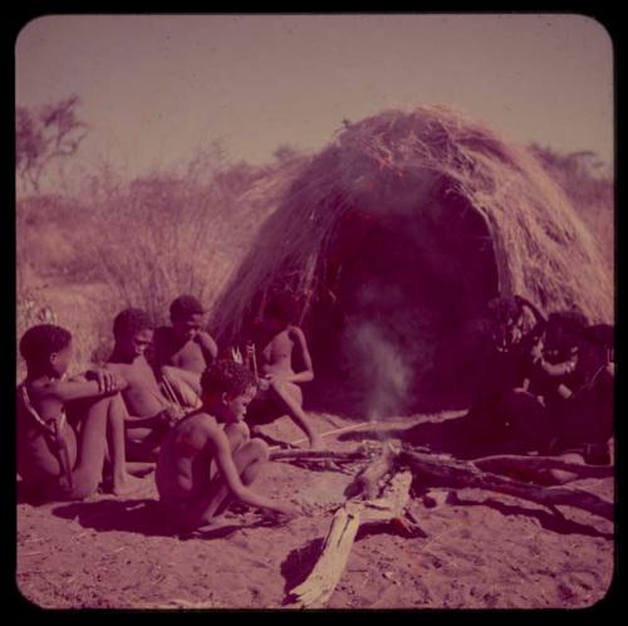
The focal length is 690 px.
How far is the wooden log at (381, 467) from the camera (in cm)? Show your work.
Endpoints: (392, 442), (360, 496)
Real size ~ 34.4 cm
Size in pixels = sqrt((392 - 360)**2 + (496 - 442)**2) = 63 px
Depth = focal length * real size / size in pixels = 690 * 34.4 / 63 = 376.8 cm
